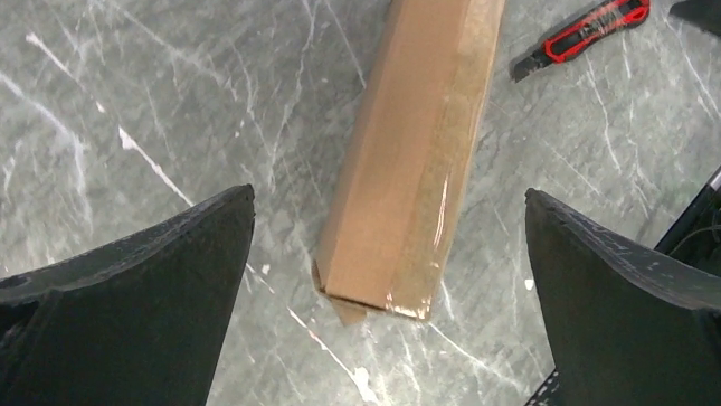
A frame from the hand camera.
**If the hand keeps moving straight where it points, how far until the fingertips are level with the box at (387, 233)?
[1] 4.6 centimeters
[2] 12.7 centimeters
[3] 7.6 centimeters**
[1] 4.6 centimeters

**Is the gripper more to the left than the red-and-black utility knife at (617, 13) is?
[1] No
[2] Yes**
[2] Yes

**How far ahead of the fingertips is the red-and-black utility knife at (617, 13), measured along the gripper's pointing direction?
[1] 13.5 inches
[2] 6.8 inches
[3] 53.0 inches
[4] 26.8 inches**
[1] 13.5 inches

